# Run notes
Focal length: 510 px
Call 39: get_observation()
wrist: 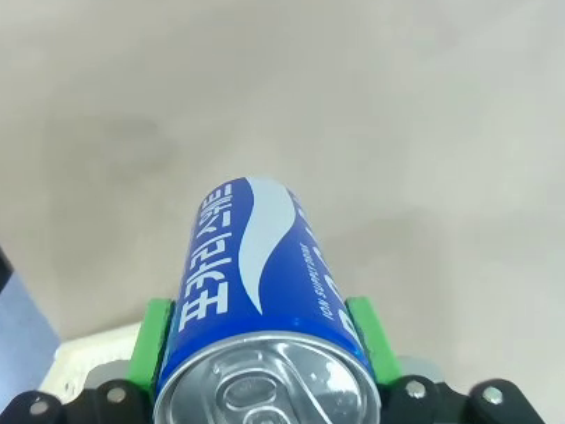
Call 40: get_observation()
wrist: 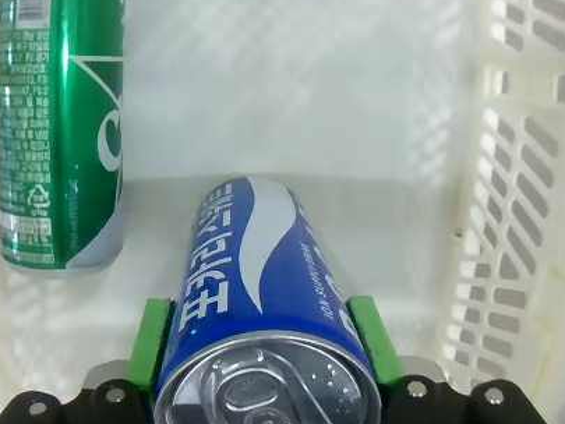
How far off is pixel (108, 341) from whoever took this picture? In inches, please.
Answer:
9.4 inches
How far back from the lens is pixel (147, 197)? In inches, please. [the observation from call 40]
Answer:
8.7 inches
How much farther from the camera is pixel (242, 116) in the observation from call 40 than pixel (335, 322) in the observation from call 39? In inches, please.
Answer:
4.2 inches
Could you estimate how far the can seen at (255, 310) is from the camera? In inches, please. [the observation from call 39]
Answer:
4.2 inches
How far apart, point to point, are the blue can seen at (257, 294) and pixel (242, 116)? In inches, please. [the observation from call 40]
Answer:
4.7 inches
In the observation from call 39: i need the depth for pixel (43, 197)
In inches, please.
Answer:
16.8 inches
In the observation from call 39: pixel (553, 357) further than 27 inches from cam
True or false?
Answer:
false
